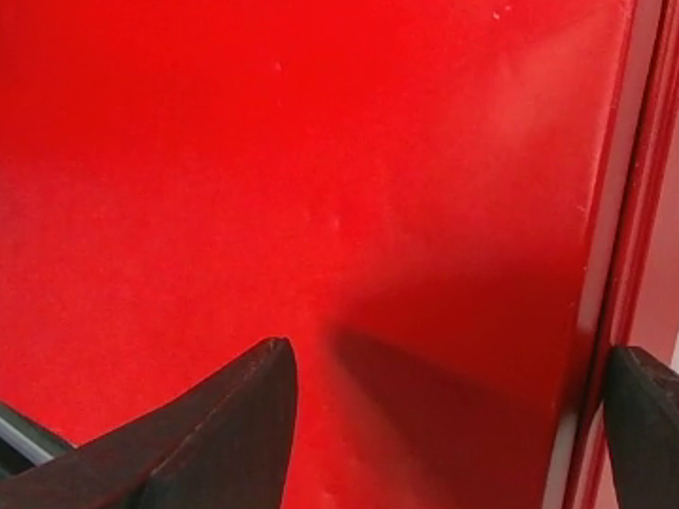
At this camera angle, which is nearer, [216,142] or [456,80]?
[456,80]

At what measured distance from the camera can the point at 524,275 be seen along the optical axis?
133mm

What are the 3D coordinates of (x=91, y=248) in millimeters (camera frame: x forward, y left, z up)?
(200, 56, 1)

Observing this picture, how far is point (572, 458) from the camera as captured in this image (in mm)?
147

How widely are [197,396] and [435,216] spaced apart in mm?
50

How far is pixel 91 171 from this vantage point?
19.3 cm

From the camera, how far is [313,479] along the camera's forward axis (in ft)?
0.570

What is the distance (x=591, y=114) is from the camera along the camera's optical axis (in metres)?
0.120

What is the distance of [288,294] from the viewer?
0.542 ft

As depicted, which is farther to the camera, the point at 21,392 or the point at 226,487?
the point at 21,392

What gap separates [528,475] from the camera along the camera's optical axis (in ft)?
0.467

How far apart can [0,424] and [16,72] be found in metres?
0.234

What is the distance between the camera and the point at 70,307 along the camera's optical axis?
210mm

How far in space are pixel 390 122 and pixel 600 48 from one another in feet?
0.128

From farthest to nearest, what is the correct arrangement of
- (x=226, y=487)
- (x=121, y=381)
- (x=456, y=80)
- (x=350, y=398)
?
(x=121, y=381), (x=350, y=398), (x=456, y=80), (x=226, y=487)

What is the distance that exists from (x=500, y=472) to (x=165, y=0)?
0.111m

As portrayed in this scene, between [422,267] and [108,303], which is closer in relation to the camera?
[422,267]

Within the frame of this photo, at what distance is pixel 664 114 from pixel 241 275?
0.089m

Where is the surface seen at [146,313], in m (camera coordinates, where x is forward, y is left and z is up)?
(0.193, 0.042, -0.013)

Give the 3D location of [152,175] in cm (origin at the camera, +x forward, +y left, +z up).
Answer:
(18.2, 3.9, 1.7)

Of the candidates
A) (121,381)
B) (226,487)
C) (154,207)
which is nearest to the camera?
(226,487)

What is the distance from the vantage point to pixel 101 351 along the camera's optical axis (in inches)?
8.14

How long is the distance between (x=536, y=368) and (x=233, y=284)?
68 millimetres
